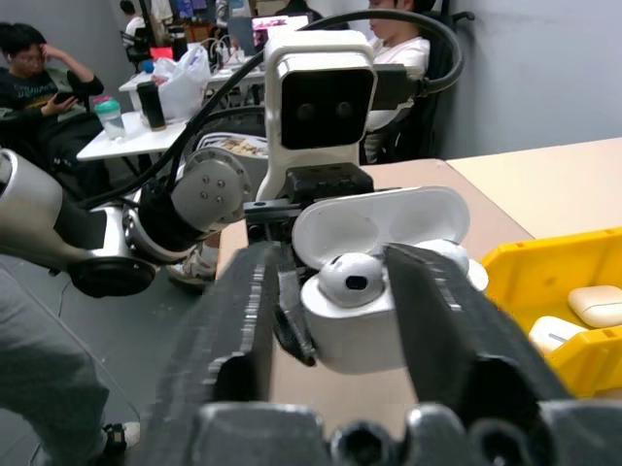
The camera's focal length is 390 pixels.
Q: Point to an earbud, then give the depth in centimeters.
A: (350, 276), 10.9 cm
